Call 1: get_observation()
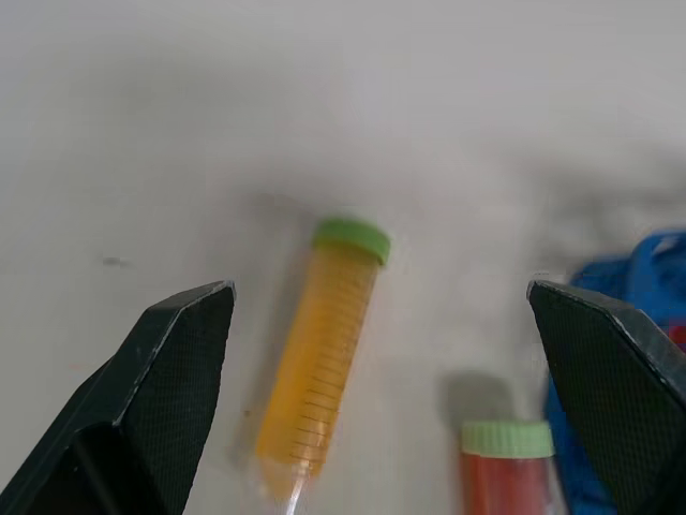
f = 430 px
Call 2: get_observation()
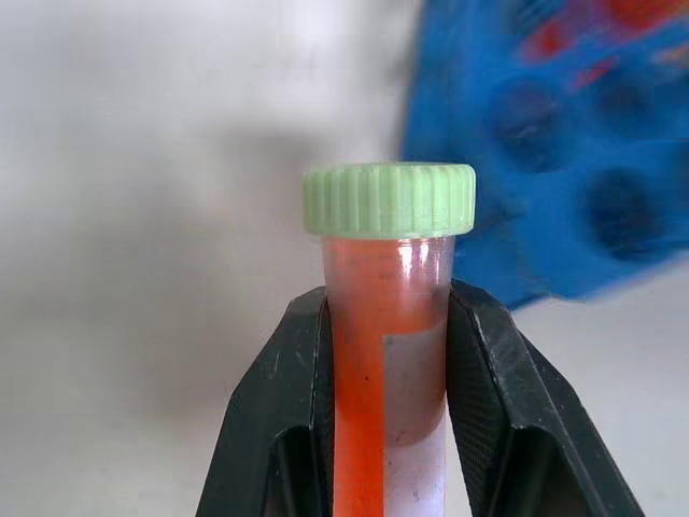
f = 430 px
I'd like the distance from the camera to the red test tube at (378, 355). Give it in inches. approximately 3.1 inches
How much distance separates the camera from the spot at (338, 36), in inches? approximately 6.7 inches
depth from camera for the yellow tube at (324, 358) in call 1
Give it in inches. approximately 6.8 inches
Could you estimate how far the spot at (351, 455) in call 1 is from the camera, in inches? approximately 7.0 inches
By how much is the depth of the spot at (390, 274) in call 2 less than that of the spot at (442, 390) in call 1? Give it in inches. 4.5 inches
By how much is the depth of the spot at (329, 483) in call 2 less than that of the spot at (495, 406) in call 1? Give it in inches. 4.8 inches
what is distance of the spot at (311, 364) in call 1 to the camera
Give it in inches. approximately 6.7 inches
